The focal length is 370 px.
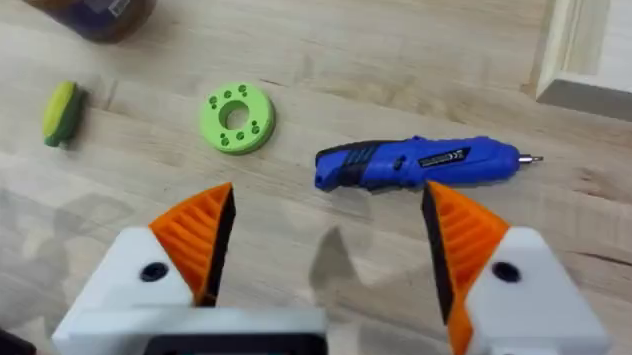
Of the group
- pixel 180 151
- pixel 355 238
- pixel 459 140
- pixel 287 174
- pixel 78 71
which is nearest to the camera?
pixel 459 140

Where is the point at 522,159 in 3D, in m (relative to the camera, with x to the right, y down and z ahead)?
(0.209, -0.018, 0.367)

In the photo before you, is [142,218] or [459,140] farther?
[142,218]

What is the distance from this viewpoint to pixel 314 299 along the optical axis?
386mm

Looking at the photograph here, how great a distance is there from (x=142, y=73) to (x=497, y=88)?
44.8 centimetres

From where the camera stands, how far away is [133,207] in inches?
17.70

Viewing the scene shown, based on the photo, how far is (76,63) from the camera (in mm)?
519

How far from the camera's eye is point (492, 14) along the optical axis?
428 millimetres

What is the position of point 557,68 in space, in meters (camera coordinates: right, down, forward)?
(0.246, -0.111, 0.368)

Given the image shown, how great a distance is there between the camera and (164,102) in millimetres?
478

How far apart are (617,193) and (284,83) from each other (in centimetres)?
37.5

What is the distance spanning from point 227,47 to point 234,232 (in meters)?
0.244

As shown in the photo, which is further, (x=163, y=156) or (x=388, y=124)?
(x=163, y=156)

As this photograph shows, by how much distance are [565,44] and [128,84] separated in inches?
20.80

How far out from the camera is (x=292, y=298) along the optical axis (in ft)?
1.282

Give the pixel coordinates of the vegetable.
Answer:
(61, 112)

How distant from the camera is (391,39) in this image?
44.3cm

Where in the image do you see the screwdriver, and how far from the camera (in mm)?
(416,162), 361 mm

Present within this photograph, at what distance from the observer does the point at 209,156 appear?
0.448m
